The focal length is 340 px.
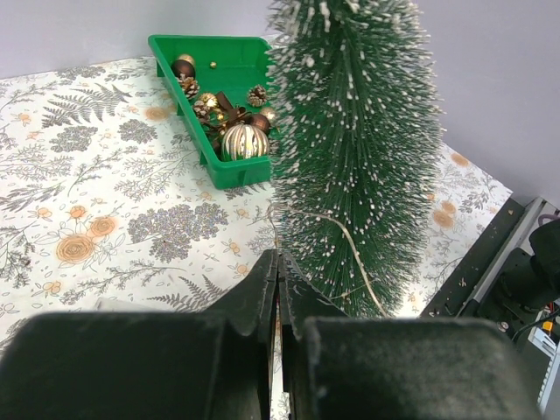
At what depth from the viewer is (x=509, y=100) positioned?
0.682 metres

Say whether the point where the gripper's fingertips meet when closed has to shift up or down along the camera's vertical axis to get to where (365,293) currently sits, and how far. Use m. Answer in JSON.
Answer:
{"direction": "down", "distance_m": 0.035}

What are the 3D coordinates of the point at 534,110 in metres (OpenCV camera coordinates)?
(0.496, -0.201, 0.661)

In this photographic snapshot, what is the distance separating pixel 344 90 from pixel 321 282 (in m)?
0.136

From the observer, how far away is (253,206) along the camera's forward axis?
1.670ft

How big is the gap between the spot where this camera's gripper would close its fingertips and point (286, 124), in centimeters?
6.3

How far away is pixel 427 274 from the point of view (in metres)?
0.508

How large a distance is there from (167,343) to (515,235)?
732 mm

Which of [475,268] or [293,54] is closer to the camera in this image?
[293,54]

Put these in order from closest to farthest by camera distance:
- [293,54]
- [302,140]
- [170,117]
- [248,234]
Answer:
[293,54]
[302,140]
[248,234]
[170,117]

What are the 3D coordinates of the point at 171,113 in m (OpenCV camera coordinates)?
(-0.195, -0.177, 0.601)

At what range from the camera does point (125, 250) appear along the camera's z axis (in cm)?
41.3

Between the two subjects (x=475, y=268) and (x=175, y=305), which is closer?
(x=175, y=305)

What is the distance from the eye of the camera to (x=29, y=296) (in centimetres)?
35.4

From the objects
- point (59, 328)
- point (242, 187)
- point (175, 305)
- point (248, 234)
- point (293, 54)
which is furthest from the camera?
point (242, 187)

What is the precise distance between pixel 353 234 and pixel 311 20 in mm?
117

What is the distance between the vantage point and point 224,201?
1.646ft

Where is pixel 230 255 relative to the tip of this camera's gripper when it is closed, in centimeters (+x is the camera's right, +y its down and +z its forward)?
(-6.4, 3.6, 29.7)

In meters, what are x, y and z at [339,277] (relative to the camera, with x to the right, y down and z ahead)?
(0.039, 0.043, 0.227)

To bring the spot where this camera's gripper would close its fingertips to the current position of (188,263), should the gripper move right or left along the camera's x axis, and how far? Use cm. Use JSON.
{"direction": "left", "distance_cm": 11.3}

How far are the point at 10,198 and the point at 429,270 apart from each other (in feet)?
1.902

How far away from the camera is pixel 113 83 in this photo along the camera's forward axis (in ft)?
2.021

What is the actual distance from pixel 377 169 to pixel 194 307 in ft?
0.963

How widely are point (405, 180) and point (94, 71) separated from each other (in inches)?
25.84

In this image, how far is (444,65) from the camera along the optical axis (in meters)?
0.736

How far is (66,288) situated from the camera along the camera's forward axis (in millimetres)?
368

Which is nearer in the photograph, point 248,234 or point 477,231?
point 248,234
